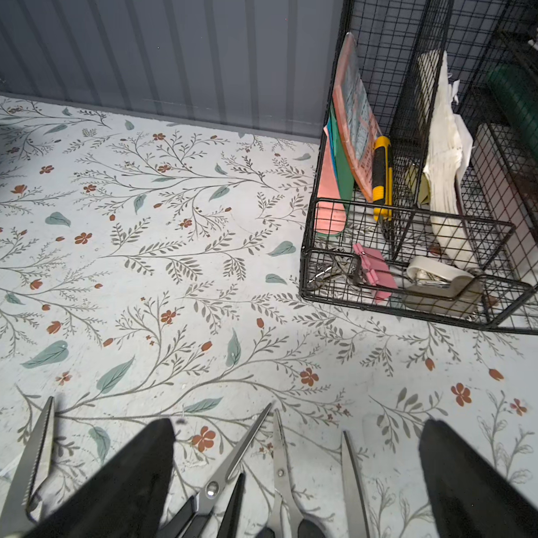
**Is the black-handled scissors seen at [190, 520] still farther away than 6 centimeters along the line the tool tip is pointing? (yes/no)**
no

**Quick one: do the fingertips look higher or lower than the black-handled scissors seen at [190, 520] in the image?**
higher

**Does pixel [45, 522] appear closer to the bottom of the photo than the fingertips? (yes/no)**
yes

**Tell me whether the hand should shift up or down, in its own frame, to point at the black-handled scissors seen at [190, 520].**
down

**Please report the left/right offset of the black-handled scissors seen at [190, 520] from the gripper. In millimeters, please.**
left by 72 millimeters

